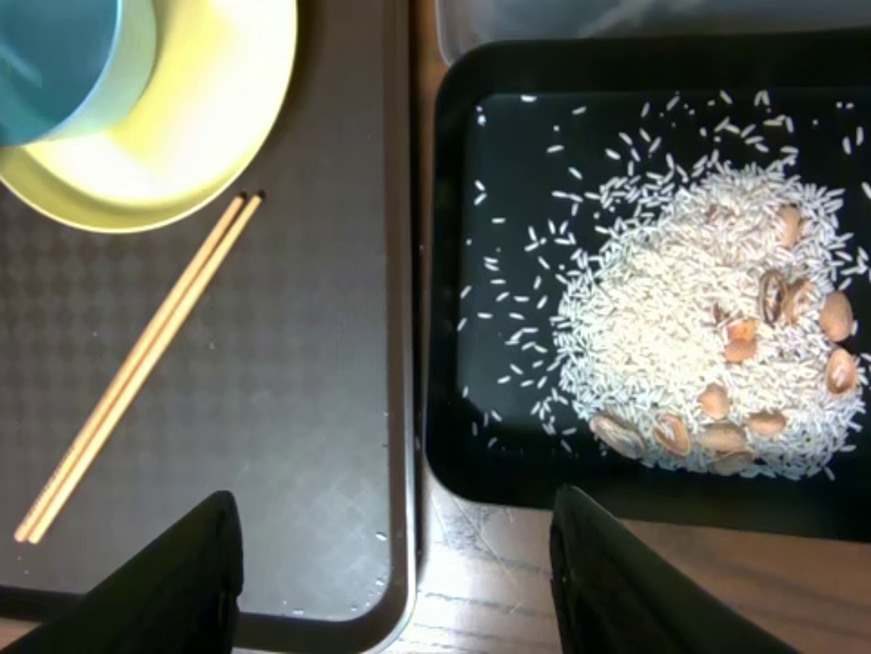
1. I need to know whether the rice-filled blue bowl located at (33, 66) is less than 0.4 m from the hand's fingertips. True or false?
True
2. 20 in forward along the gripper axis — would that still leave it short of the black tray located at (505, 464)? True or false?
False
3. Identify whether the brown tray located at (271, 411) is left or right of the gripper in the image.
Left.
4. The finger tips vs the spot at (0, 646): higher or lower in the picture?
In the picture, the finger tips appear higher than the spot at (0, 646).
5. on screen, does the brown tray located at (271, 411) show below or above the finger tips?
In the photo, the brown tray located at (271, 411) is above the finger tips.
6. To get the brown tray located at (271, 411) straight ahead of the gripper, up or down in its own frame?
In the end effector's frame, the vertical direction toward the brown tray located at (271, 411) is down.
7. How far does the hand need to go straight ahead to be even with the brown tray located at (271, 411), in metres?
Around 0.186 m to go.
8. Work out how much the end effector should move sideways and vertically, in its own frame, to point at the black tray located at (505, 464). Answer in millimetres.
The gripper should go 56 mm right and 105 mm down.
